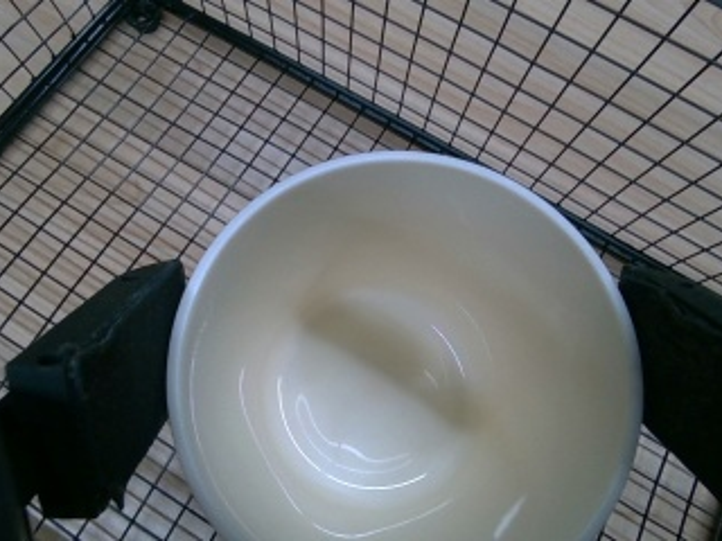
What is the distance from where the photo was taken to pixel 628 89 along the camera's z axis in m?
0.23

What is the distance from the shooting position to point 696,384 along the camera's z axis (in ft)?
0.24

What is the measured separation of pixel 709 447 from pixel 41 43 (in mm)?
266

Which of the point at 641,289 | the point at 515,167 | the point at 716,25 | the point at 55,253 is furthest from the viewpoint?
the point at 716,25

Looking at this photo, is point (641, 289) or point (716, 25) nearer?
point (641, 289)

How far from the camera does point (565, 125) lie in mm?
220

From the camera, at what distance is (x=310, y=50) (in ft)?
0.72

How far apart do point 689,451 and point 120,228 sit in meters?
0.19

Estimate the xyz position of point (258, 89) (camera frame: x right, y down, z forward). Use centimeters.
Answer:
(-4.5, -7.9, 21.3)

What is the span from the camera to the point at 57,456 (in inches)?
2.42

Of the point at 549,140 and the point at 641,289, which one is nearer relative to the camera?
the point at 641,289

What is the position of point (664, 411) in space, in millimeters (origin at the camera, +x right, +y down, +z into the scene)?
(49, 23, 79)

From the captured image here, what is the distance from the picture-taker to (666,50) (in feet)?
0.77

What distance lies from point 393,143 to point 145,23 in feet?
0.41

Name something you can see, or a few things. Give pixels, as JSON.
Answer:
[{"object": "white bowl", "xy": [398, 373]}]

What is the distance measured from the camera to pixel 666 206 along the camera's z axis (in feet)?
0.70

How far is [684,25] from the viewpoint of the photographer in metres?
0.24
